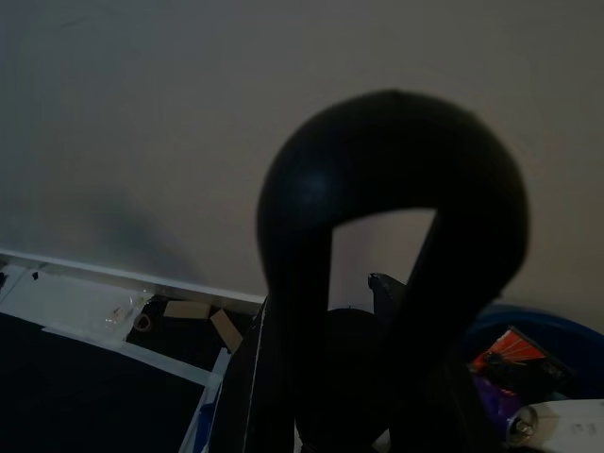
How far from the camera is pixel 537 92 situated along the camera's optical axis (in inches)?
11.88

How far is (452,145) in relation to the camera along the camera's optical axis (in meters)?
0.04

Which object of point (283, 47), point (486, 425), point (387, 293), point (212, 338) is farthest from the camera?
point (212, 338)

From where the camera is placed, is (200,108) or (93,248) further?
(93,248)

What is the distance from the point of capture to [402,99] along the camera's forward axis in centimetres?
7.4

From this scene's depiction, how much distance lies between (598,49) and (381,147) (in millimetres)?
320

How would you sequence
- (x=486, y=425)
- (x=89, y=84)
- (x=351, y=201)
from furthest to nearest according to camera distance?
(x=89, y=84), (x=486, y=425), (x=351, y=201)

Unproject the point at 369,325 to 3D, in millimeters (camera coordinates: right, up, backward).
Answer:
(15, -22, -82)

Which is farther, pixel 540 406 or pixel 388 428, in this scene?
pixel 540 406

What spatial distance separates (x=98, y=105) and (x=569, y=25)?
48.1 cm

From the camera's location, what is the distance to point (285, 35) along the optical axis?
325 mm

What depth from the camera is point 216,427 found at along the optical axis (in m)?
0.06

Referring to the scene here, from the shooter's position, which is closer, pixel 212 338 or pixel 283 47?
pixel 283 47

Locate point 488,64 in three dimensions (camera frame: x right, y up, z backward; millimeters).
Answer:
(148, 124, -297)

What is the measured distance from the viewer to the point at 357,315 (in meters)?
0.09

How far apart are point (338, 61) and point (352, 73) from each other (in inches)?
0.62

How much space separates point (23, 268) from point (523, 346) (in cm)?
124.4

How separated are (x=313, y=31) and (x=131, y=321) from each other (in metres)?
0.80

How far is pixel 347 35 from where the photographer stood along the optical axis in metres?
0.31

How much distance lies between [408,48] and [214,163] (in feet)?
0.90

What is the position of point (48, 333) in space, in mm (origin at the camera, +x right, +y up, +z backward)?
(-615, -271, -929)

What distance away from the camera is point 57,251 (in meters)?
0.93

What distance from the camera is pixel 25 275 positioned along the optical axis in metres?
1.08
